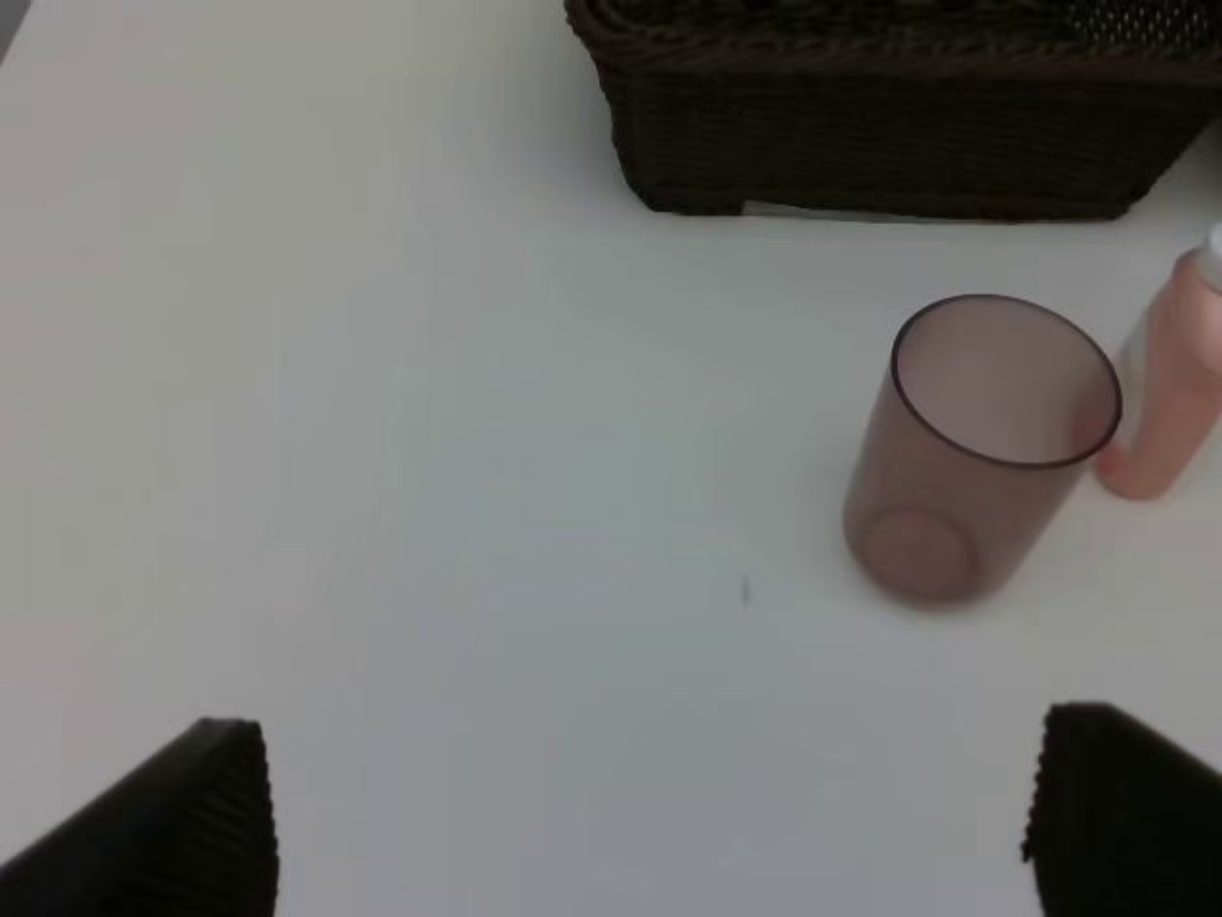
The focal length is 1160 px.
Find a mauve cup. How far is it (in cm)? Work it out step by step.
Location: (999, 400)
Endpoints: (869, 572), (1055, 315)
Size in the image = sqrt((1055 - 869)^2 + (572 - 315)^2) = 317 px
Physical size ≈ 11.3 cm
Depth = focal length * physical size / size in the image = 1160 * 11.3 / 317 = 41.4 cm
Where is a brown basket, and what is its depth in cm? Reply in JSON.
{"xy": [969, 109], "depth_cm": 49.0}
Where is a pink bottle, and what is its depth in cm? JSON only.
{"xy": [1169, 363], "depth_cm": 42.5}
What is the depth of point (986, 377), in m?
0.408
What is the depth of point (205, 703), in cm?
40.0
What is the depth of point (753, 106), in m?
0.489
